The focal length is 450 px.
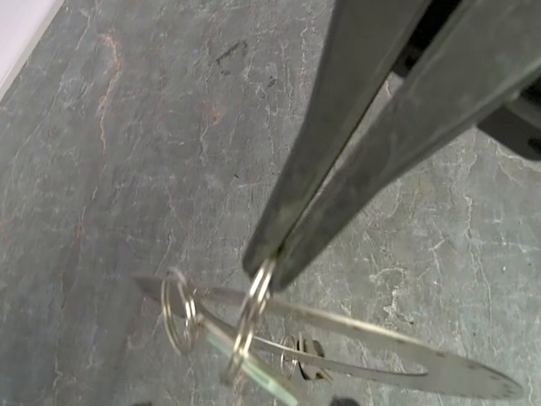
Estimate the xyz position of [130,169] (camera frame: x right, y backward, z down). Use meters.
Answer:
(-0.150, -0.463, -0.034)

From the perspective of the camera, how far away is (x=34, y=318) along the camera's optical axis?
0.41 metres

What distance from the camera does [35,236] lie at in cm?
44.9

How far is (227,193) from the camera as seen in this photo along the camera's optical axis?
0.43m

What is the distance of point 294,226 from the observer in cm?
10.2

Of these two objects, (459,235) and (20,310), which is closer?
(459,235)

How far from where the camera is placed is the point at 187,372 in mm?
366

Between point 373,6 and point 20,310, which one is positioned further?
point 20,310

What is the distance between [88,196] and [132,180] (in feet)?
0.17

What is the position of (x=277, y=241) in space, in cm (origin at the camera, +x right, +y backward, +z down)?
(0.1, -10.3, 0.8)

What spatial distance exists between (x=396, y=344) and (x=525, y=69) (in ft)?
0.93

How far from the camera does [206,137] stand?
462 millimetres

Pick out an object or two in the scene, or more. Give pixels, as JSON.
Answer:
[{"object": "key ring", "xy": [427, 368]}]

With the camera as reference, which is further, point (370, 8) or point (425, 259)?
point (425, 259)

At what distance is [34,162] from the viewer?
49.3 cm

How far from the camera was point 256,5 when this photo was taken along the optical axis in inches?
21.00

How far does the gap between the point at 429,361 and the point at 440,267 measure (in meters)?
0.07

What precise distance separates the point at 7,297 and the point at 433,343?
0.39 m
